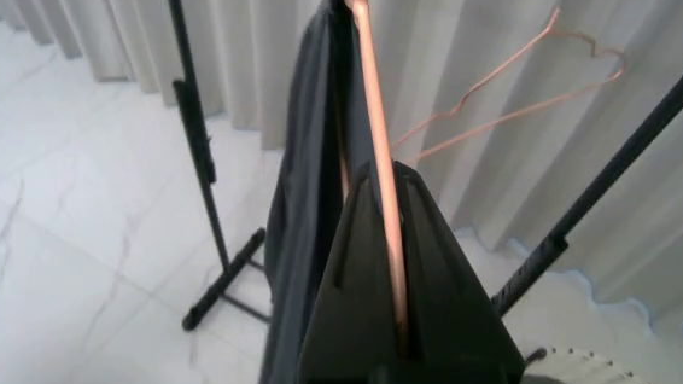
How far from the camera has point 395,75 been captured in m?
1.24

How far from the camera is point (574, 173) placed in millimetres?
1161

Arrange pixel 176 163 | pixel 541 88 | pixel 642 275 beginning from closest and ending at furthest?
1. pixel 541 88
2. pixel 642 275
3. pixel 176 163

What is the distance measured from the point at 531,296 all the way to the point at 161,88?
174.2 cm

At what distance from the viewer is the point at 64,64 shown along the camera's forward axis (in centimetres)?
191.0

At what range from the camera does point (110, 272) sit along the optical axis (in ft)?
4.11

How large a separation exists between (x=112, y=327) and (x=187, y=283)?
0.760 feet

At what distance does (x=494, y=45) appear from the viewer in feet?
3.34

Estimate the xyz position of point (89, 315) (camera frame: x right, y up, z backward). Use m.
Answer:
(-0.740, -0.364, -1.158)

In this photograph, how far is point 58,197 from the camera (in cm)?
141.2

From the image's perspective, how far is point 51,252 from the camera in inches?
49.93

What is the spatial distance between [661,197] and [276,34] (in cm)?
128.2

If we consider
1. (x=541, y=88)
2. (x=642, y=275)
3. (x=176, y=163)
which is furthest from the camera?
(x=176, y=163)

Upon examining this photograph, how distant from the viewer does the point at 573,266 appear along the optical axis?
1396 millimetres

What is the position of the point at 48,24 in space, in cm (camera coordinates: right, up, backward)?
(-135.7, 77.6, -179.2)

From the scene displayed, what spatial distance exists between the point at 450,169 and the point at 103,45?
5.310 feet

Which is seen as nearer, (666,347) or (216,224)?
(216,224)

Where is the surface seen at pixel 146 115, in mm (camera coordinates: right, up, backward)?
(-872, 345, -1745)

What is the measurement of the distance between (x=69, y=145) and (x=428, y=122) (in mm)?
1422

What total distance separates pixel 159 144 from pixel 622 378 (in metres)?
1.70

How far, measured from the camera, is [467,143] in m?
1.26

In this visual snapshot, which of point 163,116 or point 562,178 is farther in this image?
point 163,116

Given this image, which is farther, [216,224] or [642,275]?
[642,275]
